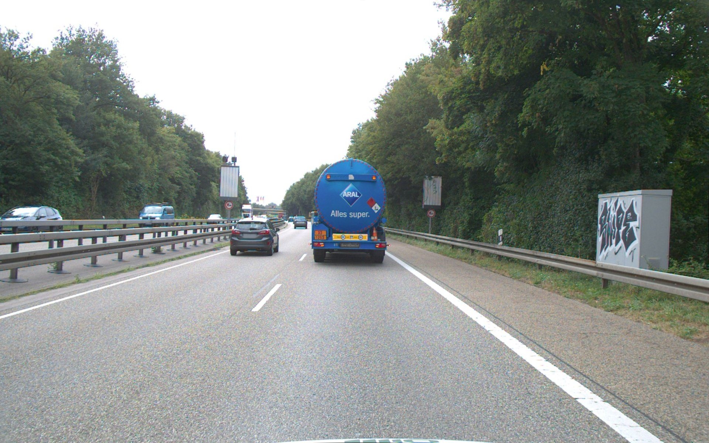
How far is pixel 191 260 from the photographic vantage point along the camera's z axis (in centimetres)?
2123

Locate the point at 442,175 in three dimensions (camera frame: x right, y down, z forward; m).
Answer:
(5.52, -2.74, 40.18)

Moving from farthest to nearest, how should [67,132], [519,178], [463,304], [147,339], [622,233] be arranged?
1. [67,132]
2. [519,178]
3. [622,233]
4. [463,304]
5. [147,339]

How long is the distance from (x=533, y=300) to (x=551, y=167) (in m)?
10.3

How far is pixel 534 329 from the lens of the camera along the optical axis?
850cm

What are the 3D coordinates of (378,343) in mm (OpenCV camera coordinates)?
(230, 1495, 7414)

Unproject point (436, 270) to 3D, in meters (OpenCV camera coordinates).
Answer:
(2.35, 1.53, 18.36)

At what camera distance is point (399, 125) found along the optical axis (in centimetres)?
3937

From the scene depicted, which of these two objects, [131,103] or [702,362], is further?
[131,103]

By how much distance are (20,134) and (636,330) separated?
46.4m

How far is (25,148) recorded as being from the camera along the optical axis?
1739 inches

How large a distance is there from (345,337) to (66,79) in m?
54.9

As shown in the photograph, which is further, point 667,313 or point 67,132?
point 67,132

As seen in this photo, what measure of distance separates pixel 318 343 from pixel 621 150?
13057mm

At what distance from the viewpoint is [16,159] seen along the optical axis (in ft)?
145

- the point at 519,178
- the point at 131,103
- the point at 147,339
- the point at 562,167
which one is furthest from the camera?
the point at 131,103

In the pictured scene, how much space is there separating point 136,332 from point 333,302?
3.92m

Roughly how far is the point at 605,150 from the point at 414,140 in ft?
69.3

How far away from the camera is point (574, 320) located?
928cm

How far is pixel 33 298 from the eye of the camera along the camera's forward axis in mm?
11047

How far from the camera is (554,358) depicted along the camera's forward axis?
6768 mm

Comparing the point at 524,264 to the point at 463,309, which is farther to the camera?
the point at 524,264

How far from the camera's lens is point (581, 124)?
16794 mm
